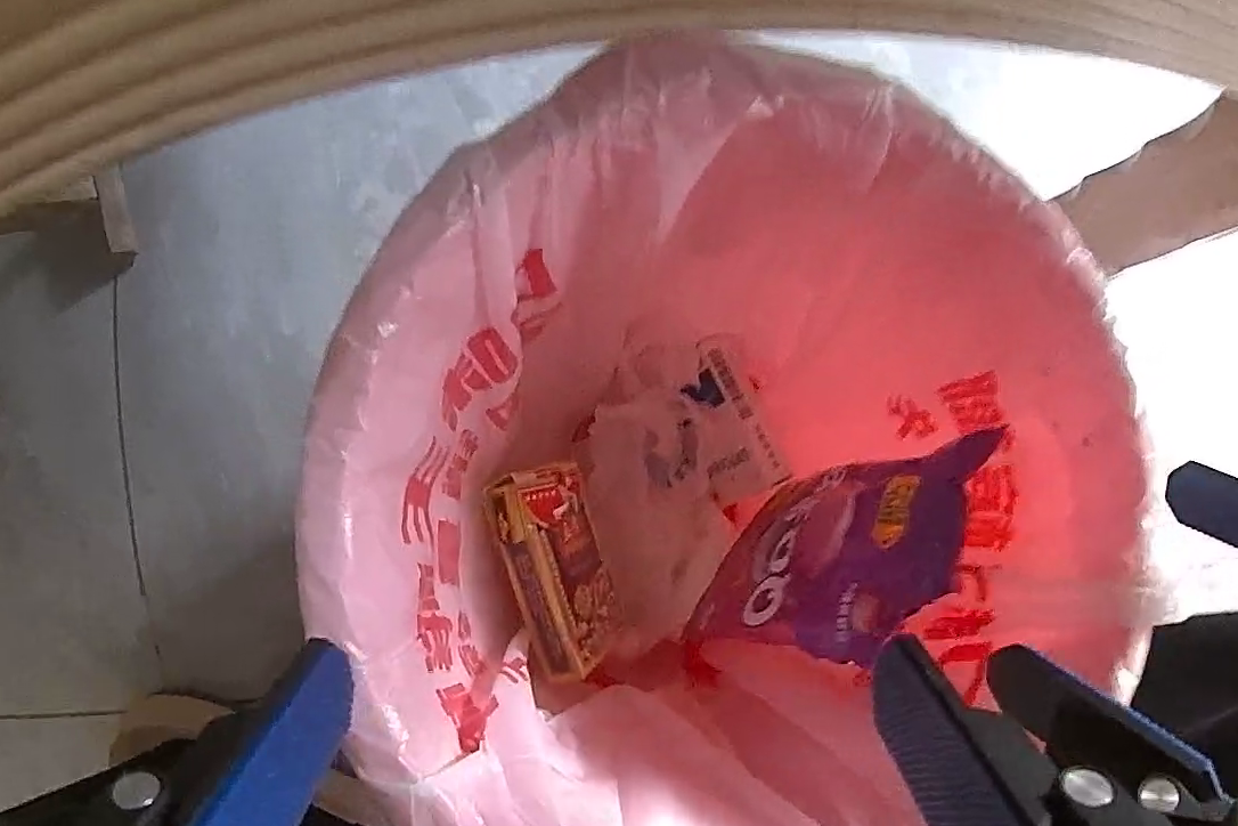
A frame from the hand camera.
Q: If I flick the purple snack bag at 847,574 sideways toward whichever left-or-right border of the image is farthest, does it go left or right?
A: left
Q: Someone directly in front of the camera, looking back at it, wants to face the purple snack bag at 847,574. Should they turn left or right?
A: left
